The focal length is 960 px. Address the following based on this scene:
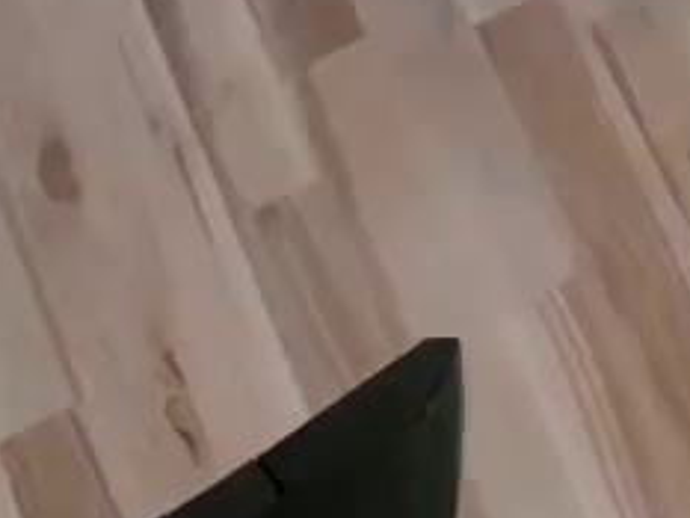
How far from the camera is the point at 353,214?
1.384 feet

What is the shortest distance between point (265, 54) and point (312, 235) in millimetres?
86

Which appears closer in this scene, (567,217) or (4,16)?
(567,217)

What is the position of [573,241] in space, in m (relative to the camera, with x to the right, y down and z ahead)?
(0.095, -0.007, 0.392)

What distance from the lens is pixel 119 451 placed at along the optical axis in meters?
0.441

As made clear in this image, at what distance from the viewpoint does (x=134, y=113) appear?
0.459 meters

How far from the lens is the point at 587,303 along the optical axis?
387 mm

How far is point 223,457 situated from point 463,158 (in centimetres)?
16.1

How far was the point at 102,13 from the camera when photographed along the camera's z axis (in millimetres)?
471

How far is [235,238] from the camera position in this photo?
1.434 feet

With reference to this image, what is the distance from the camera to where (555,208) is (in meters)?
0.396

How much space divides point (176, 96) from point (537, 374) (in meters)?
0.205

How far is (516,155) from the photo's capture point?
1.323ft

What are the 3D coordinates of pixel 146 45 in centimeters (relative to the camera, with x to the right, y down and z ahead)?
(-8.7, -9.8, 46.2)

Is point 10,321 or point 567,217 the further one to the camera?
point 10,321

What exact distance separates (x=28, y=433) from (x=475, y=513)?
19.7 centimetres

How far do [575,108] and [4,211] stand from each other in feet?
0.855

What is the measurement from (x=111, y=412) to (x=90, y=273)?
0.202 feet

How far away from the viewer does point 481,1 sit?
41.6 cm

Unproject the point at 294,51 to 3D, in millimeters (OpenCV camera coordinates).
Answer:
(-21, -93, 439)
